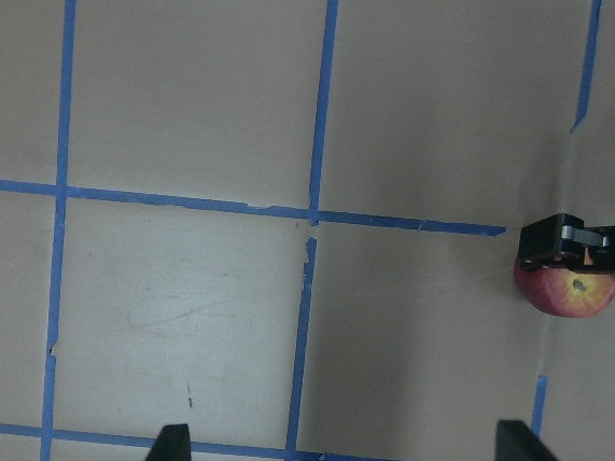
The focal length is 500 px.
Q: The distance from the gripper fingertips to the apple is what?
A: 329 millimeters
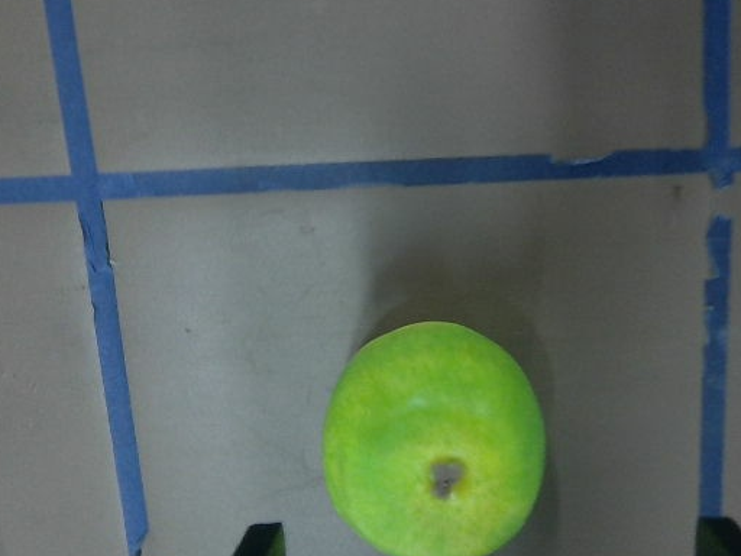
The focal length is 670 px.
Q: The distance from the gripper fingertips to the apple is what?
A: 45 millimeters
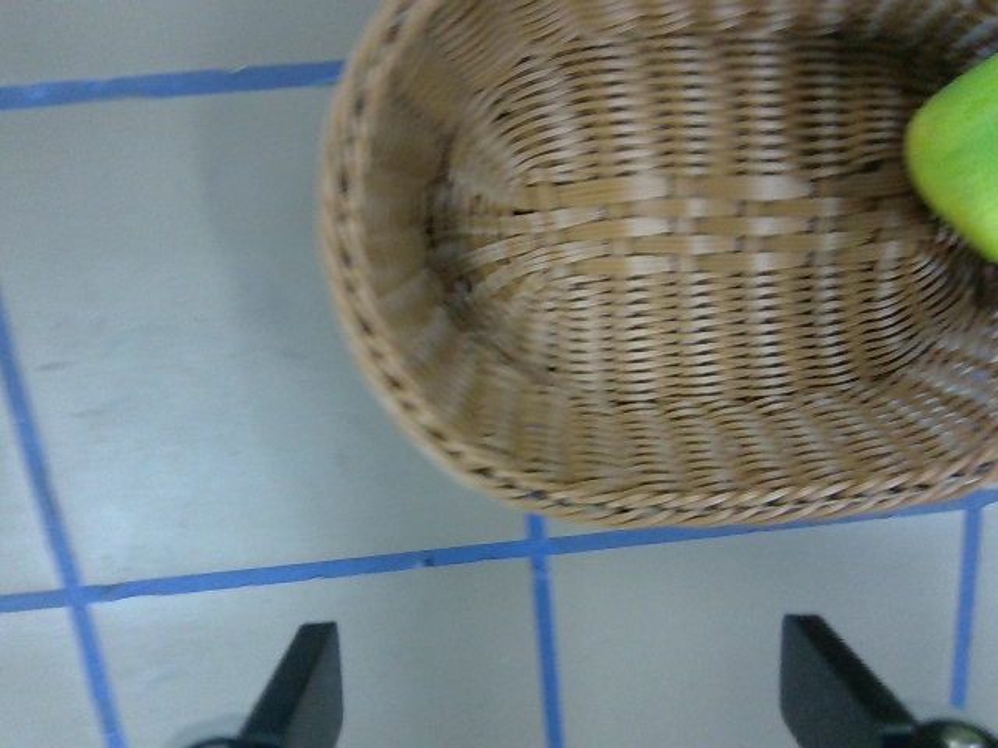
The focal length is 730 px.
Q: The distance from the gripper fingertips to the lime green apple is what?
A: 253 millimeters
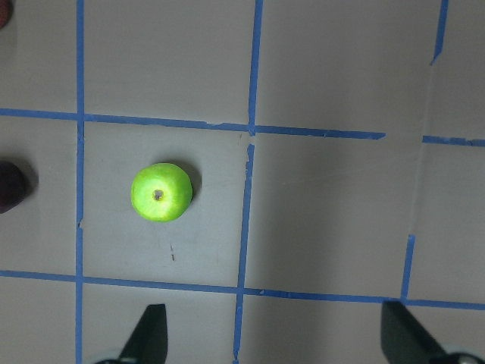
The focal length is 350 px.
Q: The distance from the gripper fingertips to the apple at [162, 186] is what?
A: 298 millimeters
